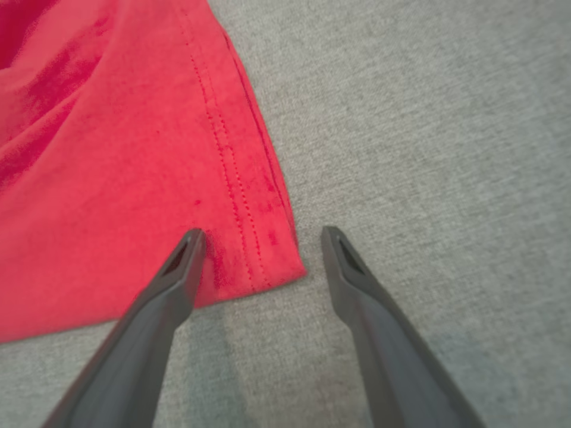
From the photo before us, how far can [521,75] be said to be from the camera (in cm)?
10.3

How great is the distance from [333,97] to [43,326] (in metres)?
0.147

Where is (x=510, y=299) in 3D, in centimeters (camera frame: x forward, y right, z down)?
(8.6, 6.1, 2.3)

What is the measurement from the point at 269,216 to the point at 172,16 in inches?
4.47

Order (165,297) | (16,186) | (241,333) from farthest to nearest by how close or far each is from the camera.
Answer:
(16,186) > (241,333) > (165,297)

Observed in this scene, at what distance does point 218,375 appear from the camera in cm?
9.2

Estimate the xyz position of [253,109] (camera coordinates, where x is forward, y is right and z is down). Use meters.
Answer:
(0.117, -0.013, -0.042)

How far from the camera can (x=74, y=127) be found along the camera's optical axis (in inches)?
4.88

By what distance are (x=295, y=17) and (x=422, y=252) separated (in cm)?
11.2

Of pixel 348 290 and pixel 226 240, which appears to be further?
pixel 226 240

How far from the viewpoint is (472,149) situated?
0.099 meters

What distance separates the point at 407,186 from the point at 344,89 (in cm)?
4.4

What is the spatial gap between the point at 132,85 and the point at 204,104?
0.039m

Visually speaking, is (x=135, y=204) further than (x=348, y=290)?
Yes

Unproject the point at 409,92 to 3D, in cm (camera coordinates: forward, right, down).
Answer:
(10.8, 4.4, -4.3)

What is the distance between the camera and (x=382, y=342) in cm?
6.5

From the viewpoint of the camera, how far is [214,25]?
13.2 cm

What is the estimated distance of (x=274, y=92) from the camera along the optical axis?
118 millimetres

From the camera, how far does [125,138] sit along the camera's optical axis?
12.1 centimetres

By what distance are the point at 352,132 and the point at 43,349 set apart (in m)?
0.148

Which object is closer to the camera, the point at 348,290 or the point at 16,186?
the point at 348,290

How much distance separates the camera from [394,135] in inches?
4.10

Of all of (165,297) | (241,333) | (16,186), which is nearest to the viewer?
(165,297)
